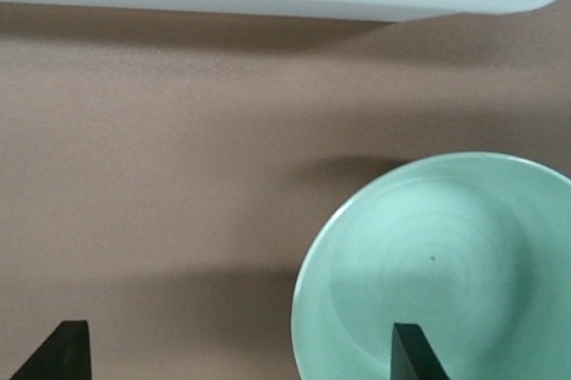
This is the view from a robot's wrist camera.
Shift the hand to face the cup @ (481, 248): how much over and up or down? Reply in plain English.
Relative to where the gripper currently aims, the cup lies 3.8 inches to the right and 0.7 inches up.

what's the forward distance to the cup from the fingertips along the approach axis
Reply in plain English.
The gripper's remaining advance to be level with the cup is 2.5 inches.

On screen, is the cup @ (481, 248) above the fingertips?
Yes.

